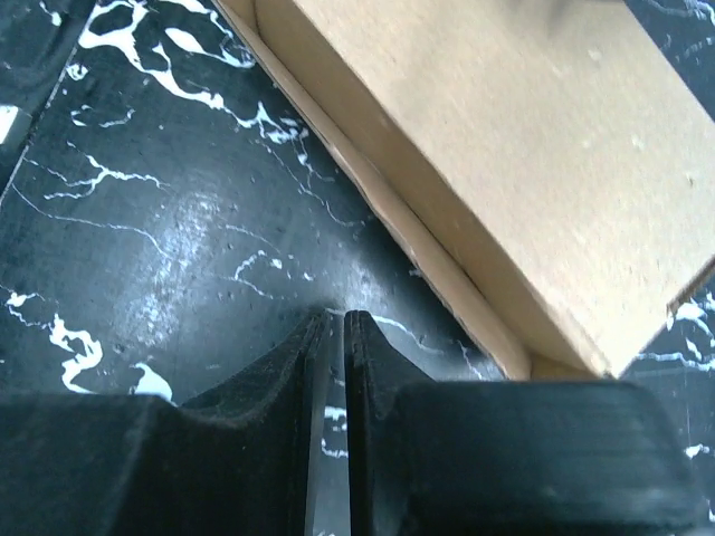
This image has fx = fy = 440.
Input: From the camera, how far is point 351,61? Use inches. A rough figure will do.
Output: Approximately 5 inches.
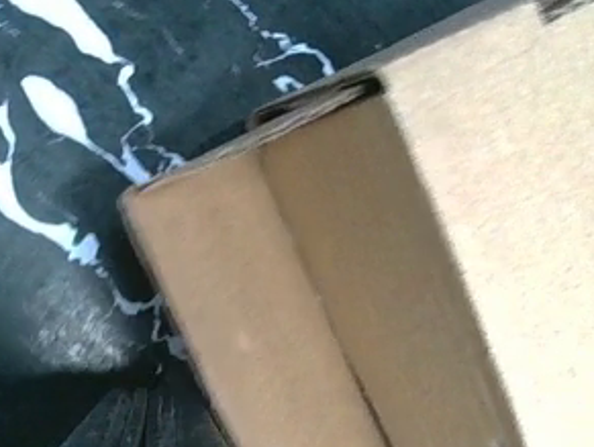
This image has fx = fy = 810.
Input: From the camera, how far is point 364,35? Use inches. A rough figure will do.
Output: Approximately 7 inches.
